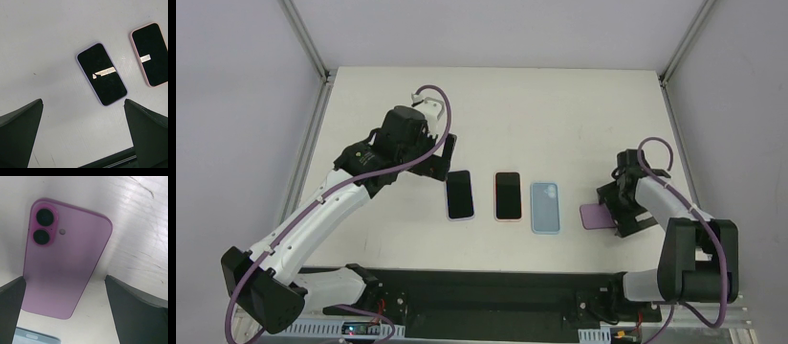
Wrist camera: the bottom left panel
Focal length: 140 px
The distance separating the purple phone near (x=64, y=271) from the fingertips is 1.0 cm.
